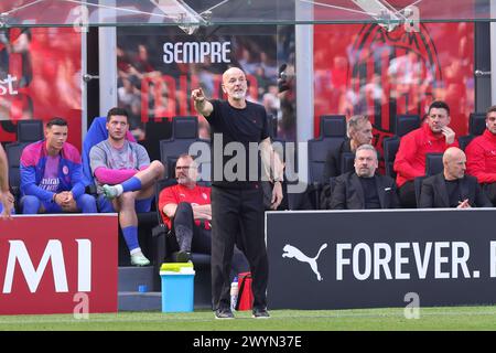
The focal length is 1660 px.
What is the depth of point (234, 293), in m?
15.078
